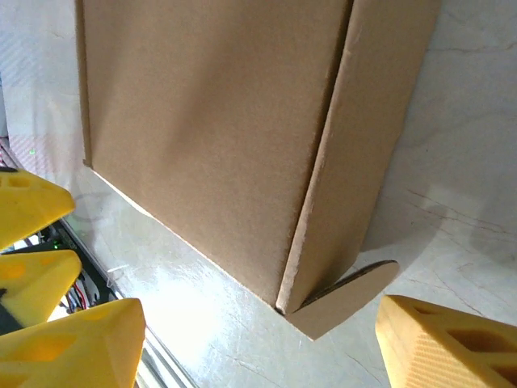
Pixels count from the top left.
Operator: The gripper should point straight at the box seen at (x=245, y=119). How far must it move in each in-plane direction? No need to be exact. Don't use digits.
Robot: left: zero centimetres, up: five centimetres
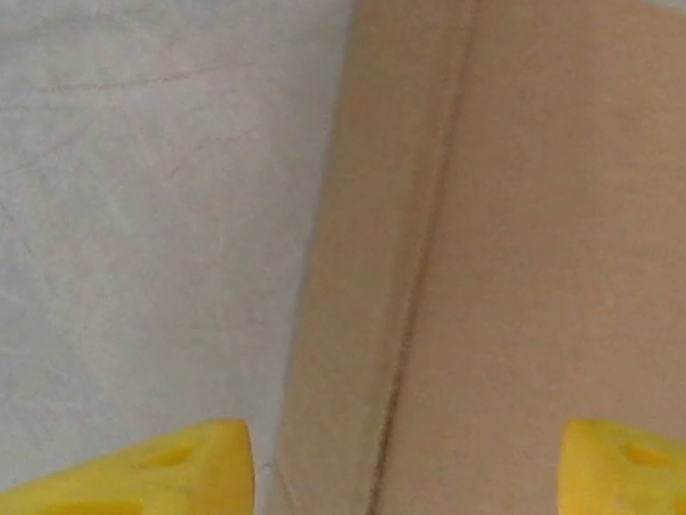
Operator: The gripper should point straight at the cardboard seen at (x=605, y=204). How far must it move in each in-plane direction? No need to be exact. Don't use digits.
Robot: right: four centimetres, up: one centimetre
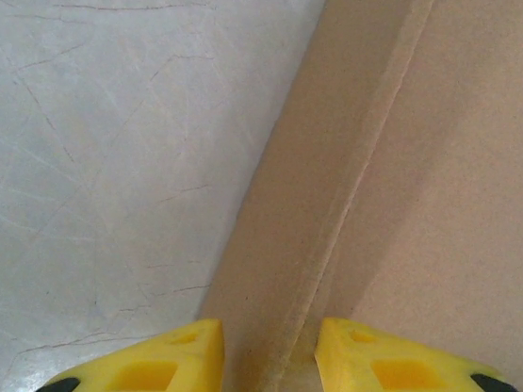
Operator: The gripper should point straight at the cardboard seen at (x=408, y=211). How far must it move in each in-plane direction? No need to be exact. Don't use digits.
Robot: right: four centimetres, up: three centimetres
